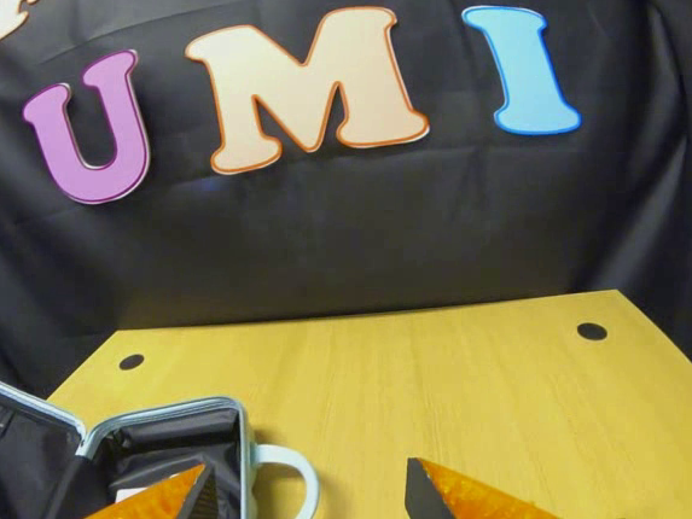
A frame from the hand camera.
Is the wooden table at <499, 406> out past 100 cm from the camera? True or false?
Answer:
False.
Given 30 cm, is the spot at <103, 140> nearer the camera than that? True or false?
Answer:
False.
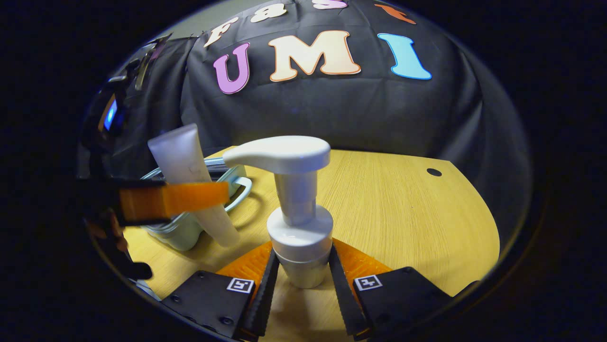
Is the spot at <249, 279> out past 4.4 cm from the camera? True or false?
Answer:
True.
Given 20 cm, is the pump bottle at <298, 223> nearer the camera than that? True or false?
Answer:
True.
